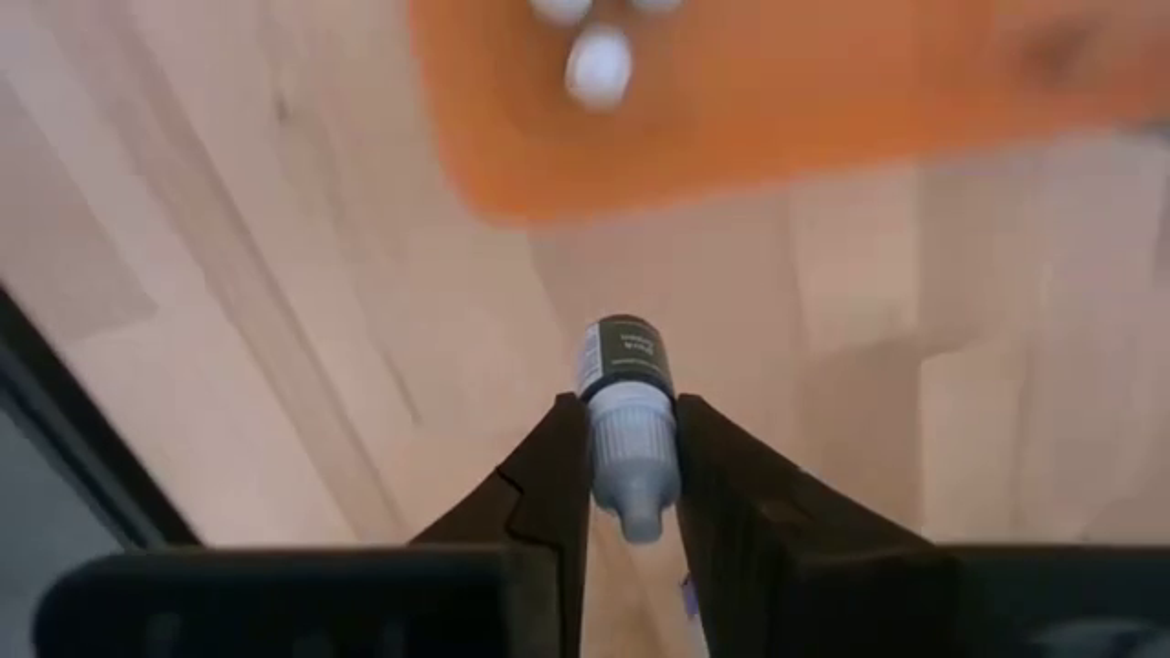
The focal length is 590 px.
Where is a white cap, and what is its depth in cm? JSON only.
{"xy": [598, 70], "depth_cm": 15.5}
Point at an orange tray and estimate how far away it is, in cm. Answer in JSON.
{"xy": [787, 88], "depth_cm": 19.6}
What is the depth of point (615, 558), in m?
0.288
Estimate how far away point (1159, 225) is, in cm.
22.7
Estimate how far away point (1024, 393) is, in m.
0.259
